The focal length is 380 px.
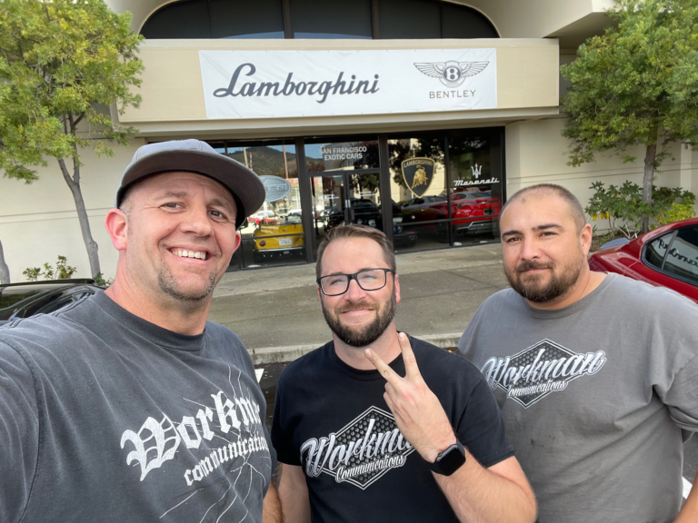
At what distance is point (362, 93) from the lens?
9.24 m

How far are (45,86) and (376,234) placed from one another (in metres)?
7.46

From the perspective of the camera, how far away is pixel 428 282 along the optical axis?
7.82 m

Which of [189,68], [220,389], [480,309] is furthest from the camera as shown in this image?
[189,68]

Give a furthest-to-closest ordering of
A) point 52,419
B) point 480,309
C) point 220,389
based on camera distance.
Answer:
point 480,309, point 220,389, point 52,419

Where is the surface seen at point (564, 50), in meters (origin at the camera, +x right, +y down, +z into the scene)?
(6.20, -6.07, 10.91)

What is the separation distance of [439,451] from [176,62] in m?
9.59

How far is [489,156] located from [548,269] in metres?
11.3

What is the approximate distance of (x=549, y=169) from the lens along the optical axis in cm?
1144

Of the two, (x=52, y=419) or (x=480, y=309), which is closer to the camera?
(x=52, y=419)

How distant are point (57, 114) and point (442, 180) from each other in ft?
31.1

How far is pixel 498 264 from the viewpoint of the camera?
8.92 metres

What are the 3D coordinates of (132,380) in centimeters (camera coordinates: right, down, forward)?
(-58, 32, 102)

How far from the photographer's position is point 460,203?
468 inches

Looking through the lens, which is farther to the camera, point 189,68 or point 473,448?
point 189,68

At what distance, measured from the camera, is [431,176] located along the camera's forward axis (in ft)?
38.1

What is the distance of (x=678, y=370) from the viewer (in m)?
1.39

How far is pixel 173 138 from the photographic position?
30.2 ft

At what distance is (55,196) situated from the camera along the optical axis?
911 cm

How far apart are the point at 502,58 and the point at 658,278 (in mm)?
8307

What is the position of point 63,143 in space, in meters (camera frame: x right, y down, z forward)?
(-4.54, -1.87, 6.03)

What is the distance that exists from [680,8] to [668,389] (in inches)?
432

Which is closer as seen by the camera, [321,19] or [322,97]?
[322,97]
